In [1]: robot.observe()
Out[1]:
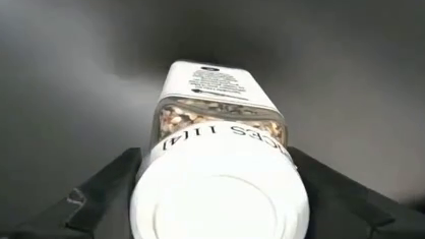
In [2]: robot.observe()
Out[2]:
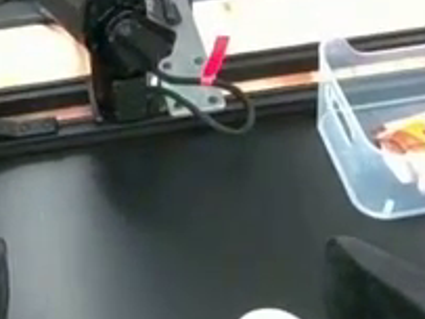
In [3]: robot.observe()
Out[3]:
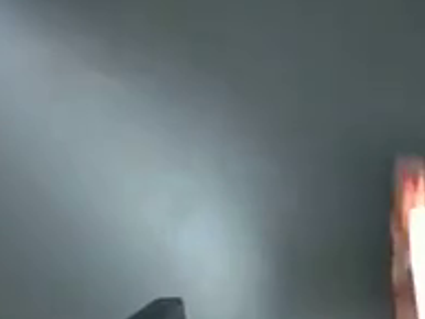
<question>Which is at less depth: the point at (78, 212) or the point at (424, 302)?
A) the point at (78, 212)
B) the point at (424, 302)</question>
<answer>B</answer>
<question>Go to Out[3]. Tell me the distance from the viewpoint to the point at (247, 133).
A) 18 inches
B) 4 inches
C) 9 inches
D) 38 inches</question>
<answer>C</answer>
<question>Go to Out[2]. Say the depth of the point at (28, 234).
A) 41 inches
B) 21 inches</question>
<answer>B</answer>
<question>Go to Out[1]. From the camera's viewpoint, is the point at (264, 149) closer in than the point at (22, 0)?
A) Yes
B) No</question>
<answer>A</answer>
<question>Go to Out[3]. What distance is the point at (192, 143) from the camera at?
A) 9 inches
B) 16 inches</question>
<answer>A</answer>
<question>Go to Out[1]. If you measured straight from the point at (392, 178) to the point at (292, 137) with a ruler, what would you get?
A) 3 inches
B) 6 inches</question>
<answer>A</answer>
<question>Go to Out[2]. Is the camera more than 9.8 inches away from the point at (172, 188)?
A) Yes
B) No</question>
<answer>A</answer>
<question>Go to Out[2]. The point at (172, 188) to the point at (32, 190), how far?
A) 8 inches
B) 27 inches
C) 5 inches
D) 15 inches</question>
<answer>C</answer>
